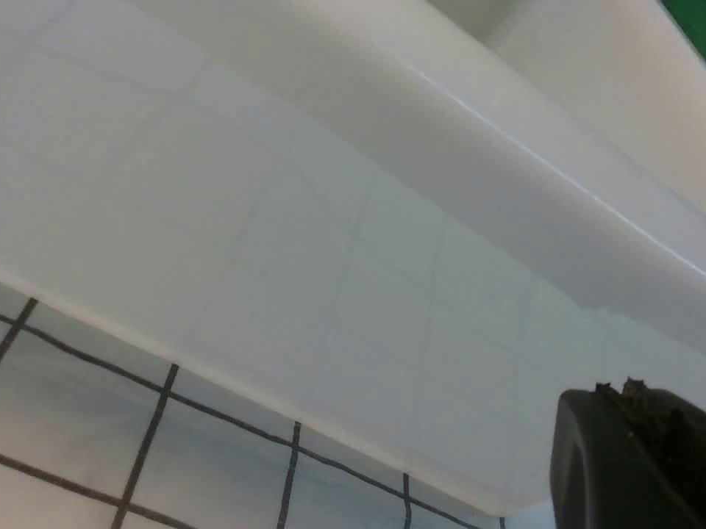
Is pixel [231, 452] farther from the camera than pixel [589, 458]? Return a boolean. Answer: True
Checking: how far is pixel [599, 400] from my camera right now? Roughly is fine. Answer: Maybe 0.11 meters.
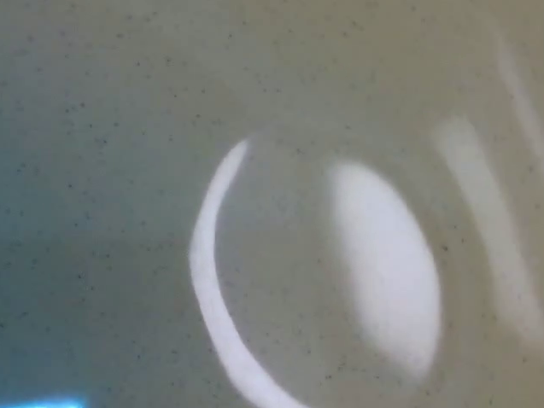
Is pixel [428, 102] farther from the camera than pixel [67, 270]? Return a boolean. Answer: False
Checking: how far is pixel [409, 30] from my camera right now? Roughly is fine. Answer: Maybe 0.12 meters.
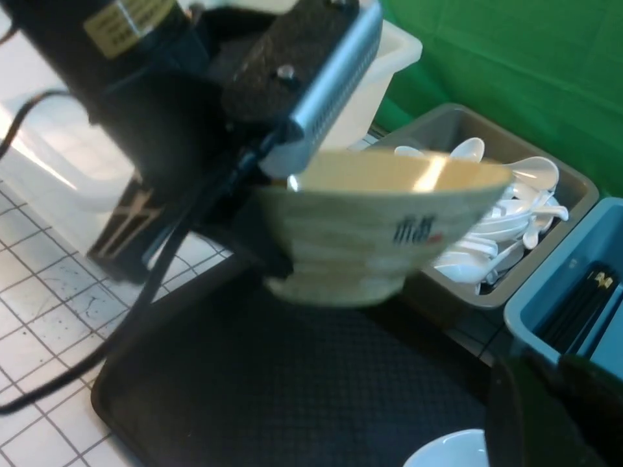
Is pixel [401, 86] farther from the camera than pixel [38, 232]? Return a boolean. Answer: True
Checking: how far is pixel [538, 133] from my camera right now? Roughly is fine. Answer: Maybe 0.74 meters.
